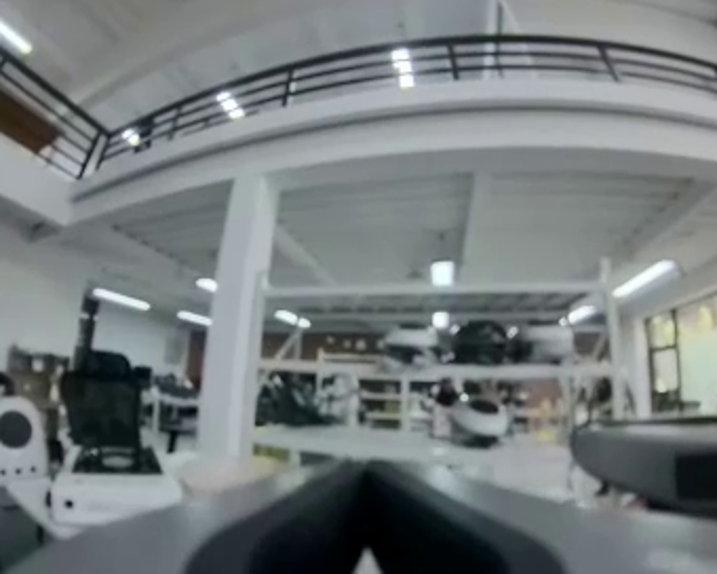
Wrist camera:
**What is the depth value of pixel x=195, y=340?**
6.45 meters

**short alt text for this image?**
Blurry gripper-camera view of a workshop with mezzanine

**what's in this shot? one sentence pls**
A blurry wide-angle view of a workshop-like indoor space with white shelving, a white column, a railed upper level, and dark gripper parts along the bottom edge.

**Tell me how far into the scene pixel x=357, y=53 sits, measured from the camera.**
2.41 meters

